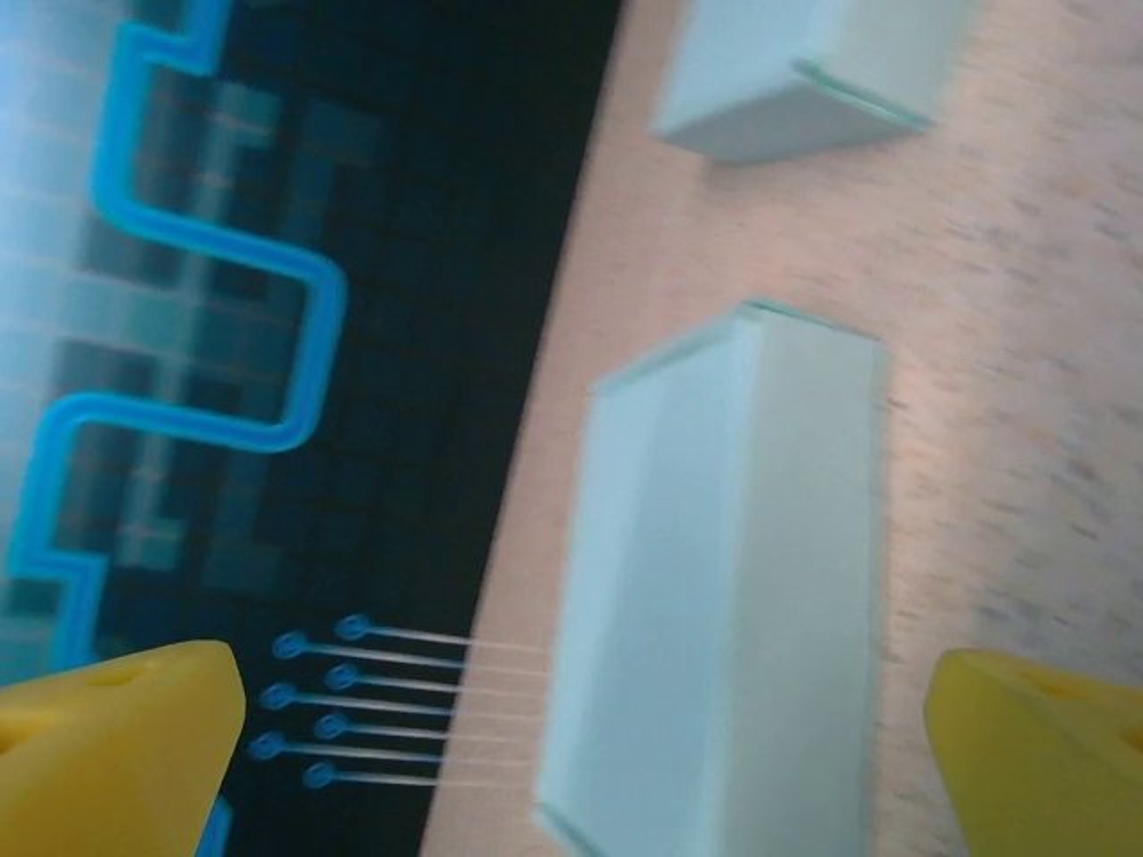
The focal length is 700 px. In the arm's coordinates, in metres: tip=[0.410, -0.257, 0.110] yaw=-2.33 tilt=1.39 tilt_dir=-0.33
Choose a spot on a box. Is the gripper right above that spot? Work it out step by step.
Box: pixel (772, 79)
Going straight down, the gripper lands at: (1075, 750)
Error right in the image ≈ 0.020 m, after correcting for the viewing angle (in raw pixels, the point is left of the landing spot)
Error up in the image ≈ 0.164 m
Image right, in the arm's axes = (cos(yaw), sin(yaw)) = (cos(-2.33), sin(-2.33)) = (-0.688, -0.725)
Image up, in the arm's axes = (-sin(yaw), cos(yaw)) = (0.725, -0.688)
Move = error right × image right + error up × image up = 0.020 × (-0.688, -0.725) + 0.164 × (0.725, -0.688) = (0.105, -0.127) m
Goal = tip + move = (0.410, -0.257) + (0.105, -0.127) = (0.515, -0.384) m
Length of the move = √(0.105² + (-0.127)²) = 0.165 m
Lined up (within 0.02 m)? 0.165 ≥ 0.02, so no
